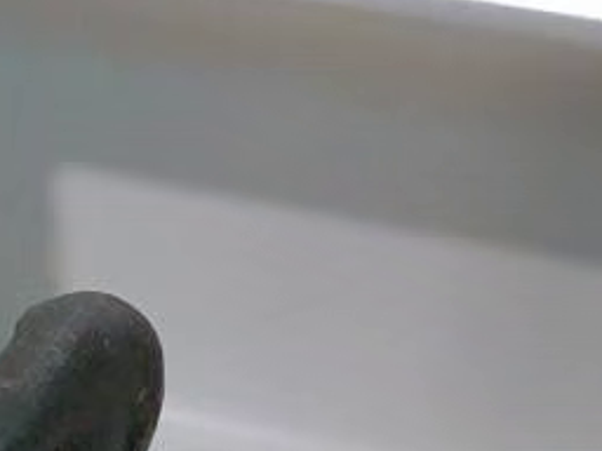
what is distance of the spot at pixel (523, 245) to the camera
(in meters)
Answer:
Its depth is about 0.295 meters.
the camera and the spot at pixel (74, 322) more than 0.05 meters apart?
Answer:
Yes.
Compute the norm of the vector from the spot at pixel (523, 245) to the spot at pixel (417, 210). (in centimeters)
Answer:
Around 3.5 centimeters, point to point.
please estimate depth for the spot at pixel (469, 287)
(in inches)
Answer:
The depth is 12.2 inches.
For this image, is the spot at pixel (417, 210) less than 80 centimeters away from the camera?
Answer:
Yes.
